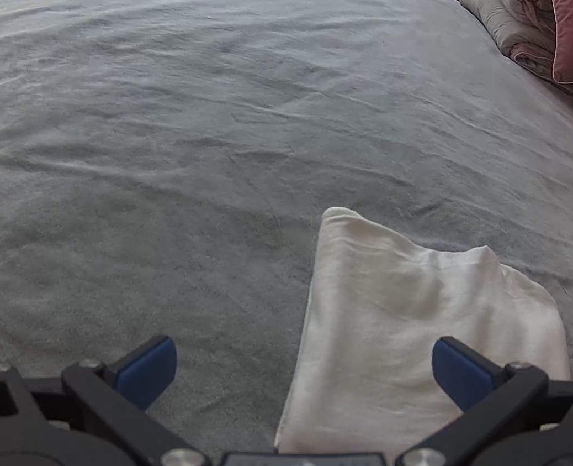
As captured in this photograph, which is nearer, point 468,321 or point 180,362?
point 180,362

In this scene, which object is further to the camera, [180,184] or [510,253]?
[510,253]

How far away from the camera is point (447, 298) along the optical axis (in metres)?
0.211

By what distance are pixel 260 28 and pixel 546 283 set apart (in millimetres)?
406

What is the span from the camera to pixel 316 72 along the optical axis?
40.5cm

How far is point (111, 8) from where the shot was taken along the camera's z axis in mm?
388

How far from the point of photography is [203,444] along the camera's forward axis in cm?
14.8

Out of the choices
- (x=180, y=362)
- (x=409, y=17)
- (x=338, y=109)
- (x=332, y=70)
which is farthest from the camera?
(x=409, y=17)

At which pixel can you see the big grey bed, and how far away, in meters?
[175,113], 0.287 meters

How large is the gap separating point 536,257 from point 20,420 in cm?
36.2

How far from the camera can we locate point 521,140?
484mm

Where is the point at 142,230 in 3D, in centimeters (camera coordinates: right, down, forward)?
(-7.6, -0.2, 20.9)

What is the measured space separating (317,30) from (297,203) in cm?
35.5

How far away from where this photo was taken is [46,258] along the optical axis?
178mm

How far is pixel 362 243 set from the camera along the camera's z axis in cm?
20.7

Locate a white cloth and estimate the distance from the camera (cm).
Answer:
[422, 312], 19.8 cm

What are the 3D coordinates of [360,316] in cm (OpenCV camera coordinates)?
(3.3, 3.7, 18.1)

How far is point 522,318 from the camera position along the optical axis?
223mm

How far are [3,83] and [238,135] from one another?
201mm
